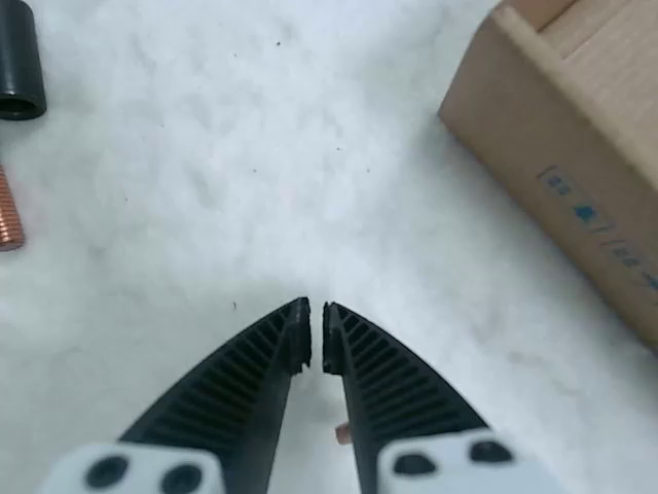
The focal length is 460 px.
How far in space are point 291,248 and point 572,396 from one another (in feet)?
0.329

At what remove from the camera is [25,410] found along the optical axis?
0.147 meters

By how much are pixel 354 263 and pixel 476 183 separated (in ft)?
0.159

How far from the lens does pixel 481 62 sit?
0.117m

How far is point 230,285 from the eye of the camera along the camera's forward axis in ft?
0.491

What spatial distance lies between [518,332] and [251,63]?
0.408ft

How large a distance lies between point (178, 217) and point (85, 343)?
49 millimetres

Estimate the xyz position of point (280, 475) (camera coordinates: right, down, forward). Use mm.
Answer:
(-18, 70, 143)

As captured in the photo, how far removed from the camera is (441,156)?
0.504 ft

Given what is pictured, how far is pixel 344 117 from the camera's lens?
155mm

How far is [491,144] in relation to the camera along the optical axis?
0.460 ft

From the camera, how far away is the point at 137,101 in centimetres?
15.5

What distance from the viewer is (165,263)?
0.150 metres

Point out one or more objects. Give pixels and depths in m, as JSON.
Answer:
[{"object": "box wall", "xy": [576, 154], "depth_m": 0.112}, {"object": "sleeve", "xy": [19, 62], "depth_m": 0.141}]

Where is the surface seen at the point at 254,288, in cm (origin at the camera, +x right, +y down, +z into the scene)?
(-2.7, 1.3, 14.9)
